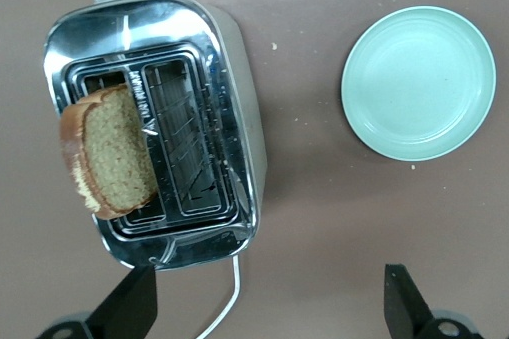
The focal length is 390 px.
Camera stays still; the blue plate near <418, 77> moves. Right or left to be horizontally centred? Left.
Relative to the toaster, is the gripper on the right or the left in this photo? Right.
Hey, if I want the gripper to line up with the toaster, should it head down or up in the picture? Up.
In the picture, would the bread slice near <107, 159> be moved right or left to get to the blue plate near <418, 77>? Right.
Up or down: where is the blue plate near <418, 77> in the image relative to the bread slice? Up.
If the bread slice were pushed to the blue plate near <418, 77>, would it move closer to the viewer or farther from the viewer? Farther.
